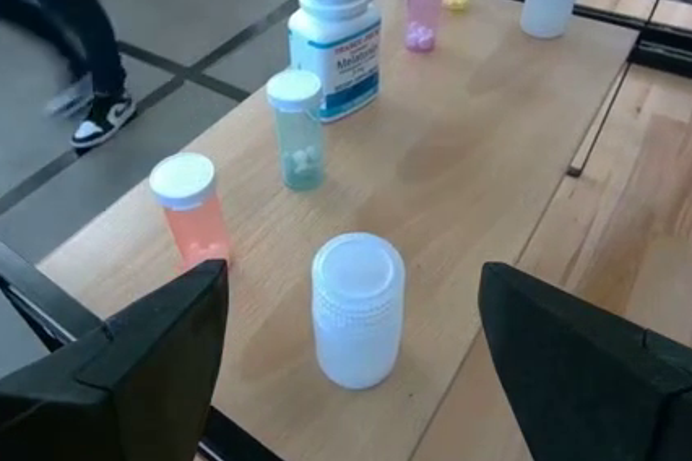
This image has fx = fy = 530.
[request] How far is the pink bottle at (192, 208) beyond where the jaws currently end, along the gripper axis?
A. 4.7 cm
B. 10.4 cm
C. 22.7 cm
[reply] B. 10.4 cm
[request] How far is the white bottle at (356, 310) beyond where the jaws currently end, along the gripper axis?
A. 2.6 cm
B. 5.5 cm
C. 3.8 cm
[reply] B. 5.5 cm
[request] How far is the big labelled bottle at (335, 38) beyond where the jaws currently end, along the gripper axis?
A. 8.3 cm
B. 13.1 cm
C. 5.2 cm
D. 20.8 cm
[reply] D. 20.8 cm
[request] How far across, left or right, is the pink bottle at (192, 208) from the jaws?
A. left by 6.1 cm
B. right by 6.1 cm
[reply] A. left by 6.1 cm
